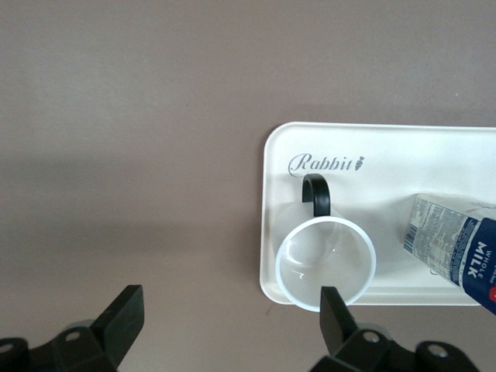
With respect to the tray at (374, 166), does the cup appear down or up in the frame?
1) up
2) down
2
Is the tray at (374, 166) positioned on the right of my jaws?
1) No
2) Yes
2
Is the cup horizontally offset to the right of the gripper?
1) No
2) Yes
2
